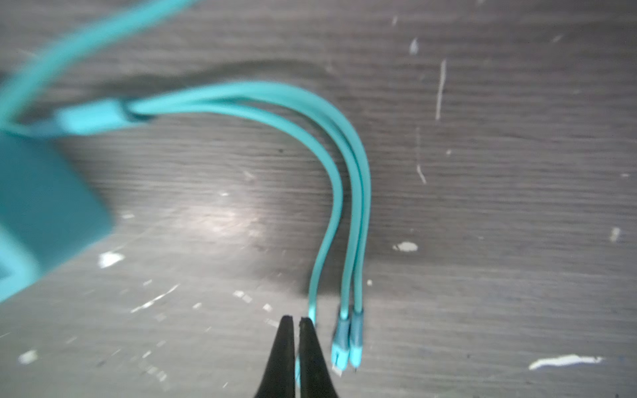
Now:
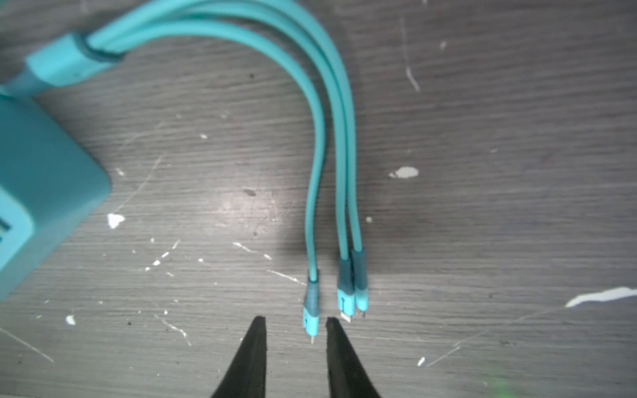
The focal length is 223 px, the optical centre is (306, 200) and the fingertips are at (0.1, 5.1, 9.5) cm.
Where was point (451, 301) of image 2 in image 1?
[434, 359]
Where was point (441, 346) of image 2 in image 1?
out of view
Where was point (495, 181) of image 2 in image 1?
[479, 261]
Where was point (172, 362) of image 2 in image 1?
out of view
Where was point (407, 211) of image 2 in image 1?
[404, 278]
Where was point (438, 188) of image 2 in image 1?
[432, 262]
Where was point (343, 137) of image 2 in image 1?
[359, 215]
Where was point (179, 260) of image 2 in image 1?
[173, 304]
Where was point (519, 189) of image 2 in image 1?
[498, 270]
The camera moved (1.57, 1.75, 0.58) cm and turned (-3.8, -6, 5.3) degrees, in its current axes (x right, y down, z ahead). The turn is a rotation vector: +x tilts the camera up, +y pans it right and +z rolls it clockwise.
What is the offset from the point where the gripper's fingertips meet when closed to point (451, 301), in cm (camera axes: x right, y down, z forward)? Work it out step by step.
Same point in image 1: (434, 359)
Lens distortion: small, but non-square pixels can throw off triangulation
Depth ~ 10.9 cm
Right of the camera ~ 7.1 cm
Down from the camera ~ 4.6 cm
Offset = (right, down, depth) - fingertips = (7.1, 4.6, 10.9) - (0.1, 5.1, 9.5) = (7.0, -0.5, 1.4) cm
Between the fingers? no
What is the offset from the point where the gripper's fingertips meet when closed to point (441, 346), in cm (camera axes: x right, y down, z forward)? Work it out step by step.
Same point in image 1: out of view, so can't triangulate
Depth ~ 12.3 cm
Right of the camera ~ 7.5 cm
Down from the camera ~ 7.5 cm
Offset = (right, down, depth) - fingertips = (7.5, 7.5, 12.3) - (0.1, 5.1, 9.5) = (7.4, 2.4, 2.8) cm
Between the fingers? no
